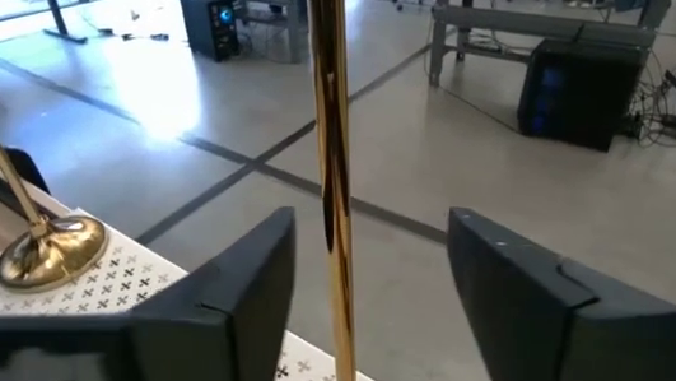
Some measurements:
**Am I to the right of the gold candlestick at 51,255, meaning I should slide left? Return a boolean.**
True

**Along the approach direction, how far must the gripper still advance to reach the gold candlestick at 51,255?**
132mm.

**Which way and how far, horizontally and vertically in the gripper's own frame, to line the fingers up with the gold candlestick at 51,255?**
200mm left, 97mm down.

